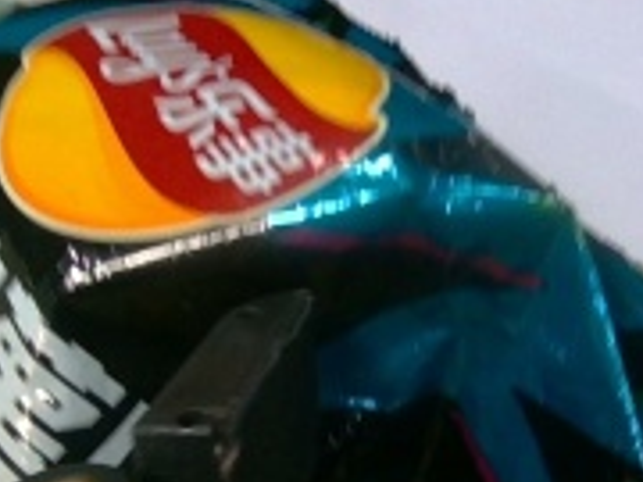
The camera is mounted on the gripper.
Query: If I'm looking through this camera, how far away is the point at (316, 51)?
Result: around 4.8 inches
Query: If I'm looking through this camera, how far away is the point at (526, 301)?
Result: around 3.9 inches
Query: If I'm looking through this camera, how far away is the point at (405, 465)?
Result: around 4.6 inches
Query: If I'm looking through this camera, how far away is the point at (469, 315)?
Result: around 4.2 inches
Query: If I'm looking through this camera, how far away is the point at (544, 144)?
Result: around 10.7 inches
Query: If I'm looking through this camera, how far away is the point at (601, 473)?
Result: around 3.4 inches
